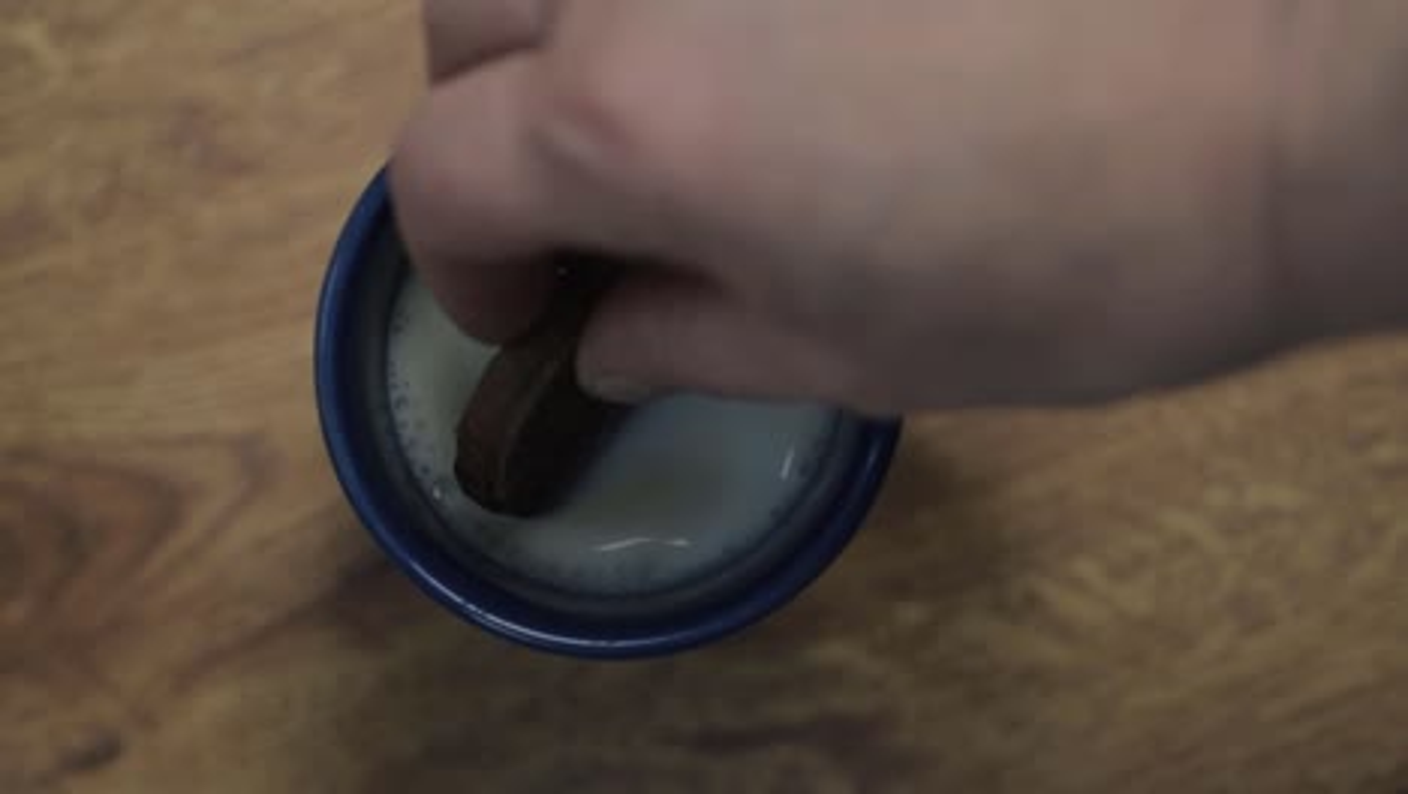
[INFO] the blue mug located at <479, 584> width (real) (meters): 0.08
